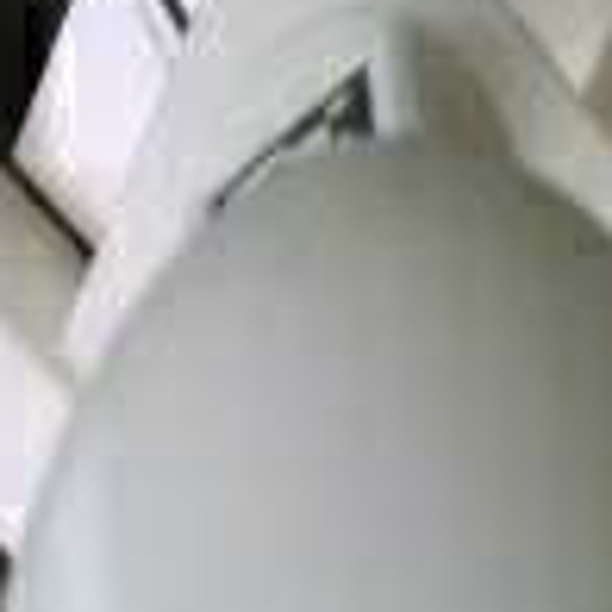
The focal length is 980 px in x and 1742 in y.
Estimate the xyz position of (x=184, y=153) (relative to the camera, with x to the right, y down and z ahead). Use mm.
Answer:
(-15, -11, 122)

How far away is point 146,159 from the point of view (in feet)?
0.402

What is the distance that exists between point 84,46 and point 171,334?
0.118m

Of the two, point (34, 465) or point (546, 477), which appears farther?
point (34, 465)

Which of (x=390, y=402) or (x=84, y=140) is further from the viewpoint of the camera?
(x=84, y=140)

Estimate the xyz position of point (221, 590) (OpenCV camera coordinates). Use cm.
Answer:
(-0.4, 0.8, 5.1)

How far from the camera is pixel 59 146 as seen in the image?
0.175 m

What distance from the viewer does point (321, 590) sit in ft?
0.162

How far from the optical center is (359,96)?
3.88 inches

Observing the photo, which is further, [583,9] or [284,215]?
[583,9]

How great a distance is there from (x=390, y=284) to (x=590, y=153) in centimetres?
7.3

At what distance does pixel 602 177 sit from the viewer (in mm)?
123

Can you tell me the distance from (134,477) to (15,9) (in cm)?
14.0

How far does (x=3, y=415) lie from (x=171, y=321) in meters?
0.118

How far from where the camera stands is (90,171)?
0.174m

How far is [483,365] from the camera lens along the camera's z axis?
54 mm

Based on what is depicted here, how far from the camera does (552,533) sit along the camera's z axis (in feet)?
0.164
